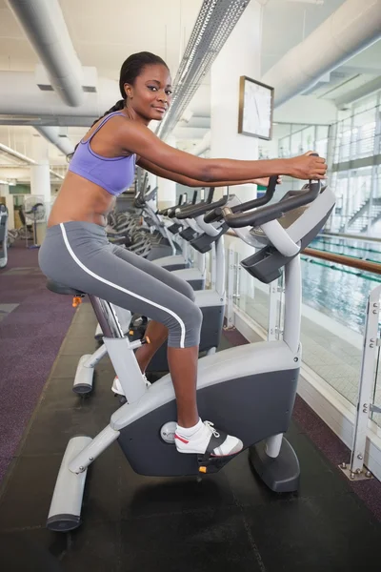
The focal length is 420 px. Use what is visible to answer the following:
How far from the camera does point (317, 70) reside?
5.27 meters

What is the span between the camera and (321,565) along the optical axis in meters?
1.37

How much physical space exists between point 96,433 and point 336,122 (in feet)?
39.0

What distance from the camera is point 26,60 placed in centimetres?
773

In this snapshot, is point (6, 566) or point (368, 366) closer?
point (6, 566)

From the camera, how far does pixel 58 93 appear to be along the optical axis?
22.2ft

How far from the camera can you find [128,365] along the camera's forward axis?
1.66 meters

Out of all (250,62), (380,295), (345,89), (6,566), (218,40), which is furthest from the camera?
(345,89)

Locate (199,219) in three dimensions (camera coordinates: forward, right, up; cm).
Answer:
(228, 5, 36)

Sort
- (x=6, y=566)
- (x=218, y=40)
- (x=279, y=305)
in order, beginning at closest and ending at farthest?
(x=6, y=566) → (x=279, y=305) → (x=218, y=40)

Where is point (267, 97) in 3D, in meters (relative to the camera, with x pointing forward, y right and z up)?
(5.02, 0.92, 2.25)

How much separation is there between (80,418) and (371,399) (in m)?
1.52

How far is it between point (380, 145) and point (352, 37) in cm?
642

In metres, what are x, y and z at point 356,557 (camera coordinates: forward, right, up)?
(1.40, 0.56, -0.91)

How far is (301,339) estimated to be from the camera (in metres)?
2.98

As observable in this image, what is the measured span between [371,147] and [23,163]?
1397 cm

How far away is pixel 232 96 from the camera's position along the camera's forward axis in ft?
16.0

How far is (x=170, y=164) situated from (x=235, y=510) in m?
1.32

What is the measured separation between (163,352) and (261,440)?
1.05 m

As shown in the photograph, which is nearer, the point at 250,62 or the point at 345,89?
the point at 250,62

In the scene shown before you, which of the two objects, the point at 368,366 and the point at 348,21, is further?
the point at 348,21

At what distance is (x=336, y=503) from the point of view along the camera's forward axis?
1.66 meters

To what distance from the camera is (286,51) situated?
7.31 metres
